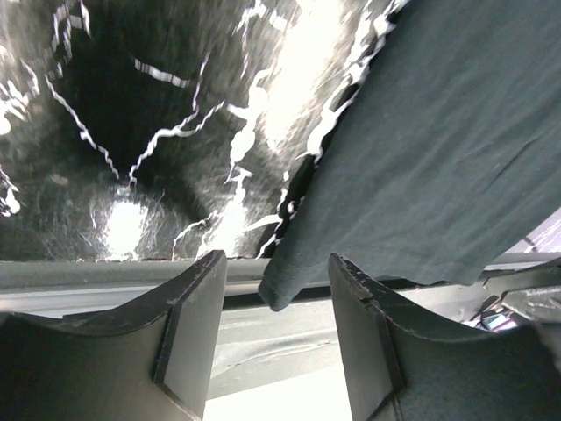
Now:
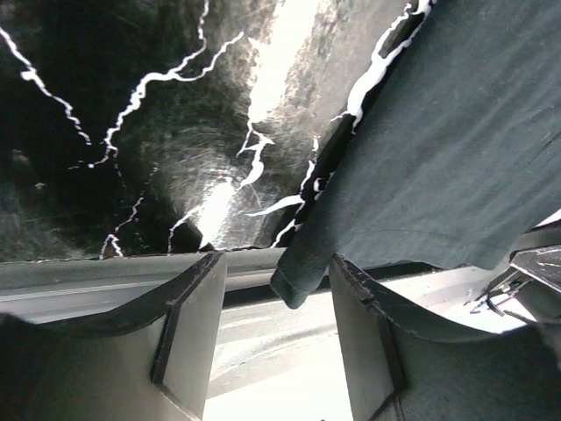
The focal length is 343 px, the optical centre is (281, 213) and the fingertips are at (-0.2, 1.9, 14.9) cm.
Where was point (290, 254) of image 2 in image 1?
[273, 263]
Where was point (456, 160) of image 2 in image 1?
[411, 187]
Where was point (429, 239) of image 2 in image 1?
[401, 255]
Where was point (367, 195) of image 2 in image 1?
[332, 215]
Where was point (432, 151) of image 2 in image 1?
[386, 180]
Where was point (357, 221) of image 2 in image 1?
[326, 237]
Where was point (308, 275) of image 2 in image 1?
[286, 281]
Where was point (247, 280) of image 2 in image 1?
[239, 287]
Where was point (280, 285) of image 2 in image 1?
[266, 291]
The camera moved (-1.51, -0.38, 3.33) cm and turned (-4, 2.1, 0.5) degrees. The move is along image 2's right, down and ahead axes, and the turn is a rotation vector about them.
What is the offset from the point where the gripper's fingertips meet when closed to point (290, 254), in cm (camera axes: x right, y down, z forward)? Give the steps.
Same point in image 1: (273, 263)
Lens distortion: small
Corrected for the turn = (273, 263) rotated by (4, -2.1, -0.5) degrees = (261, 239)
Disparity in x = 261 - 290 = -29 px
Pixels from centre = 261 - 281 = -20 px
Depth = (focal length × move right - pixels from centre × move ahead) / disparity = (343 × (-1.51) - (-20) × 3.33) / (-29) = (-517.93 - (-66.6)) / (-29) = -451.33 / (-29) = 15.6 cm
Right of the camera = (x - centre x) × depth / focal length = (290 - 281) × 15.6 / 343 = 0.4 cm
Down from the camera = (y - centre y) × depth / focal length = (254 - 213) × 15.6 / 343 = 1.9 cm
Offset = (right, down, depth) - fingertips = (0.4, 1.9, 15.6) - (-0.2, 1.9, 14.9) = (0.6, 0.0, 0.7) cm
Between the fingers? maybe
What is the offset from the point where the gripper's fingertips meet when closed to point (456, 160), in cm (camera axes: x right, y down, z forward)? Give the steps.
Same point in image 1: (411, 187)
Lens distortion: small
Corrected for the turn = (411, 187) rotated by (4, -2.1, -0.5) degrees = (397, 162)
Disparity in x = 397 - 456 = -59 px
Pixels from centre = 397 - 281 = 116 px
Depth = (focal length × move right - pixels from centre × move ahead) / disparity = (343 × (-1.51) - 116 × 3.33) / (-59) = (-517.93 - 386.28) / (-59) = -904.21 / (-59) = 15.3 cm
Right of the camera = (x - centre x) × depth / focal length = (456 - 281) × 15.3 / 343 = 7.8 cm
Down from the camera = (y - centre y) × depth / focal length = (160 - 213) × 15.3 / 343 = -2.4 cm
Offset = (right, down, depth) - fingertips = (7.8, -2.4, 15.3) - (-0.2, 1.9, 14.9) = (8.0, -4.3, 0.4) cm
Between the fingers? no
